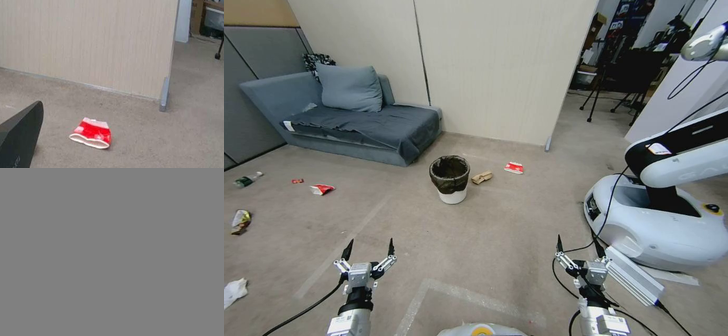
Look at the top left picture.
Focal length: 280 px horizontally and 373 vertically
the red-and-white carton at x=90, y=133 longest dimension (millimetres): 151
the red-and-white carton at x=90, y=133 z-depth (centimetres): 110.9
